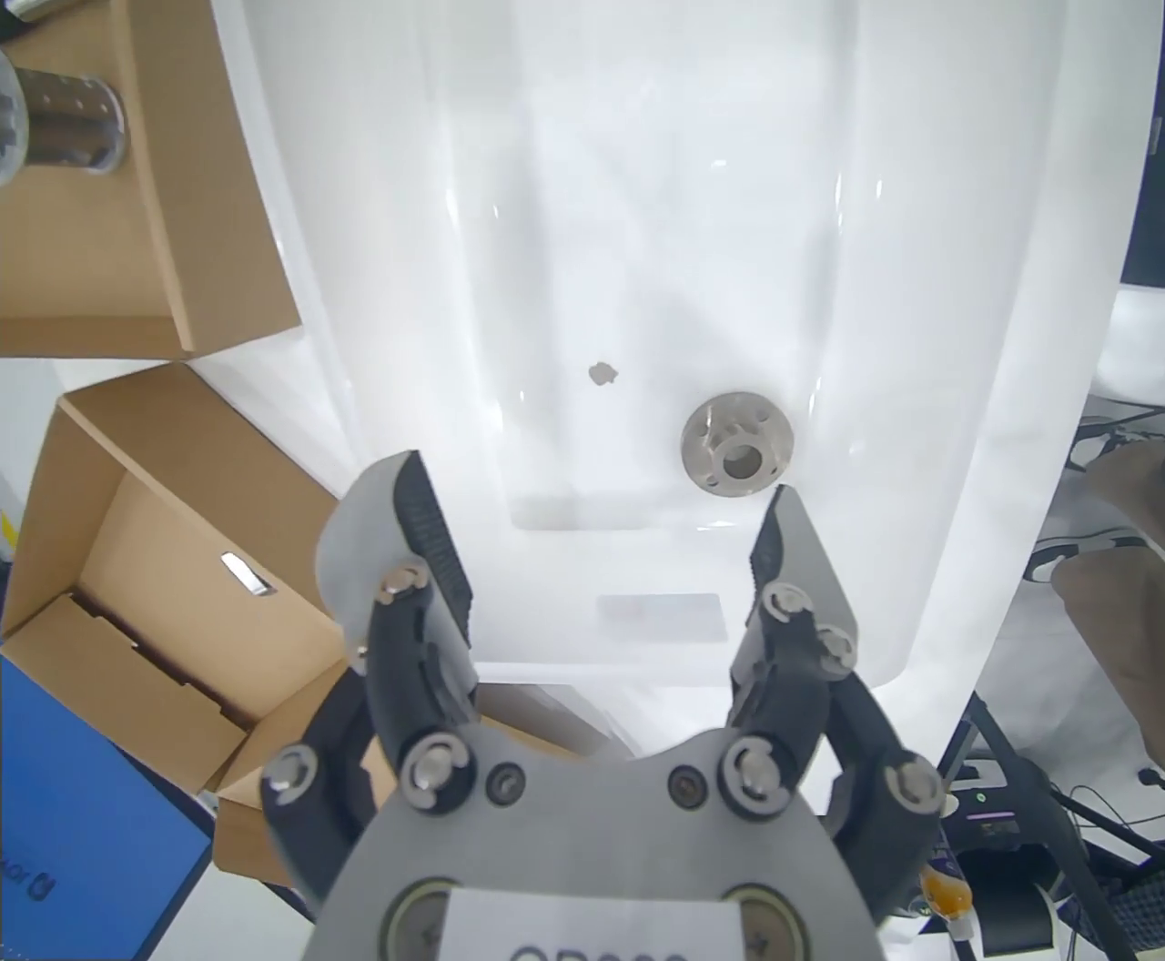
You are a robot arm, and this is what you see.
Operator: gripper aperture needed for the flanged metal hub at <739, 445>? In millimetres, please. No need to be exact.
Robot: 53
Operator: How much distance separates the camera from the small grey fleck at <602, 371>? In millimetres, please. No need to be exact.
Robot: 214
